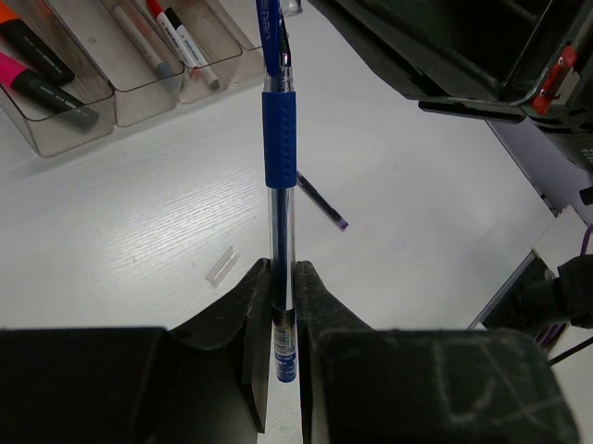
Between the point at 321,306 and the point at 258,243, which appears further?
the point at 258,243

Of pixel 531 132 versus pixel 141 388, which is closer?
pixel 141 388

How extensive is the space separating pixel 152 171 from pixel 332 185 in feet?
0.722

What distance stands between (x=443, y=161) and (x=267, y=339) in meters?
0.555

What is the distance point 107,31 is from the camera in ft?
1.379

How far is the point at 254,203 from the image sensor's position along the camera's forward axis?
41.8 centimetres

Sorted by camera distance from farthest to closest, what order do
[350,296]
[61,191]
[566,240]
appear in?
[566,240]
[350,296]
[61,191]

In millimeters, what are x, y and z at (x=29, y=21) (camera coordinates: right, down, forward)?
(-285, -217, 380)

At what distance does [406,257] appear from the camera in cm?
48.5

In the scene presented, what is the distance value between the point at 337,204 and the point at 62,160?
0.306 meters

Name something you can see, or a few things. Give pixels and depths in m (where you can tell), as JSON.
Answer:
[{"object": "thin dark pen", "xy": [321, 200], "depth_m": 0.455}, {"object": "containers", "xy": [140, 83]}, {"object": "blue pen", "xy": [280, 139], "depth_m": 0.108}]

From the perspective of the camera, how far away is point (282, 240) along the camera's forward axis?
123 millimetres

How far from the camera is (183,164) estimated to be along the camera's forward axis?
40.0 centimetres

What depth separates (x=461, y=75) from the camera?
11.0cm

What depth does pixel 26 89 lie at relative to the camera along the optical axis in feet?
1.128

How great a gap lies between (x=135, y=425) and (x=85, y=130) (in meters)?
0.380

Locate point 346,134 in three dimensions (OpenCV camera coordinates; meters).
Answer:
(0.069, -0.134, 0.524)

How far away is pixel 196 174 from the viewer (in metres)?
0.402
